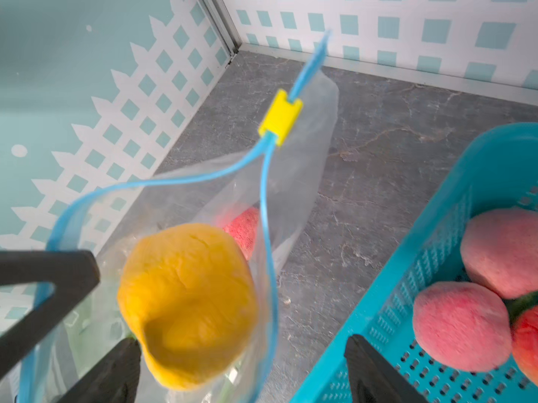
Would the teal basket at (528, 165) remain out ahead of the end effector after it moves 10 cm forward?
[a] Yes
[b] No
a
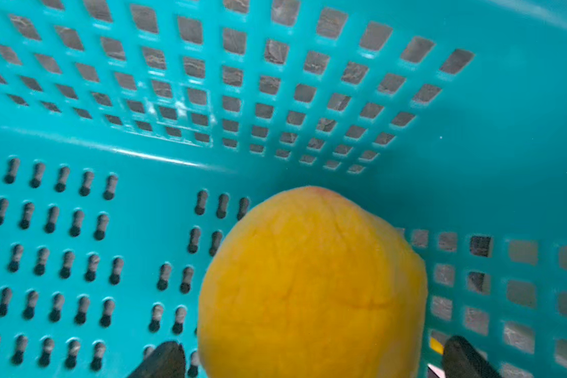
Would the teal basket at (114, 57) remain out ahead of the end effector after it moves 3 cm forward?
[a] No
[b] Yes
b
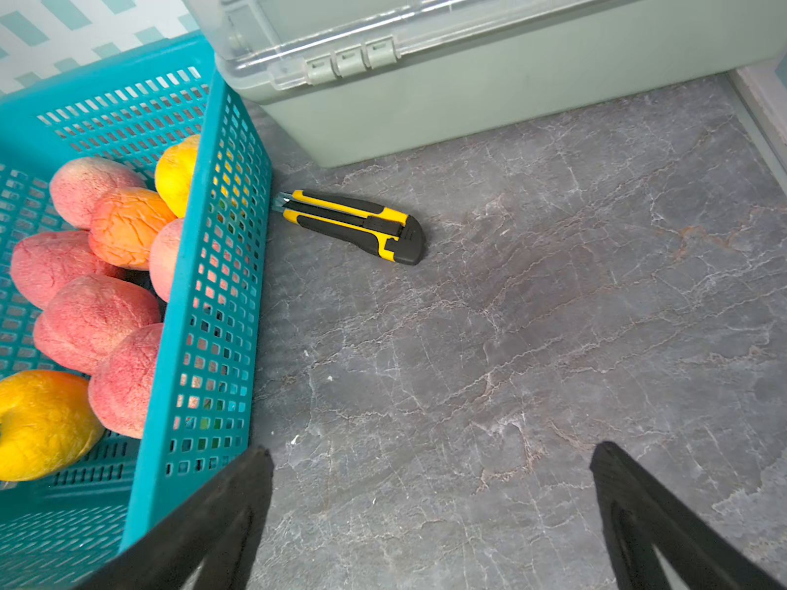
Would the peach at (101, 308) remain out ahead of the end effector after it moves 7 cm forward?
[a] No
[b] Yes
b
